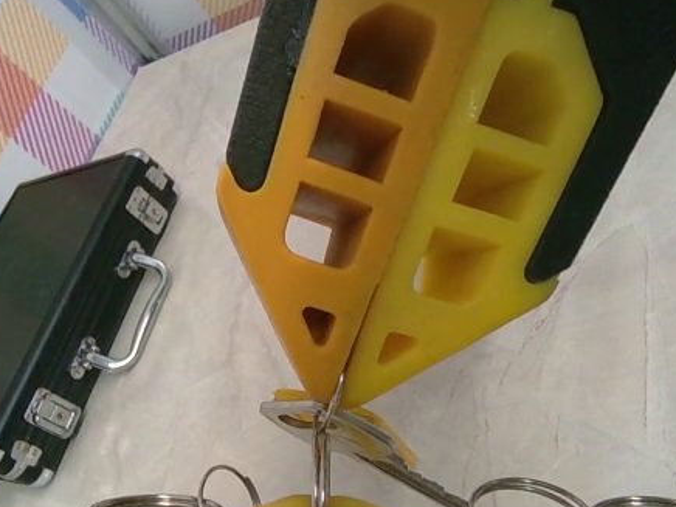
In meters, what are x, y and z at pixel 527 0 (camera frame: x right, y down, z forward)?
(0.024, -0.031, 0.079)

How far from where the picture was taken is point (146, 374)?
466 mm

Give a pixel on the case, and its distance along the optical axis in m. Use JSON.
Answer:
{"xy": [14, 317], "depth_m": 0.489}

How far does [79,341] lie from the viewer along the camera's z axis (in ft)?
1.556

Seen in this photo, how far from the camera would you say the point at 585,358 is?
30.5cm

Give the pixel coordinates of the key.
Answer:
(410, 476)

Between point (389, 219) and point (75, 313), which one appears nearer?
point (389, 219)

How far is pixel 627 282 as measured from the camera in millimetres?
317

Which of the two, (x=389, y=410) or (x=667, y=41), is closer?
(x=667, y=41)

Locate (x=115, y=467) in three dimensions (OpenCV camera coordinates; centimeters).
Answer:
(-16.1, 15.5, 42.4)

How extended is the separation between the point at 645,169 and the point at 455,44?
0.317 meters

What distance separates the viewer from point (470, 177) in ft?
0.300

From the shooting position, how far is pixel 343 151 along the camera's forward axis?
91 mm

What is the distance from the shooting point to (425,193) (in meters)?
0.085

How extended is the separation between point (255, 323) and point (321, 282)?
35.9 centimetres

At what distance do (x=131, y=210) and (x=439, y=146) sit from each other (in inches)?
19.29

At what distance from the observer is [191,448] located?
398 millimetres

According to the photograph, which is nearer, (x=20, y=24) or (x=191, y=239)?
(x=191, y=239)

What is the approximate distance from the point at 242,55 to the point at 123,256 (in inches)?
11.93
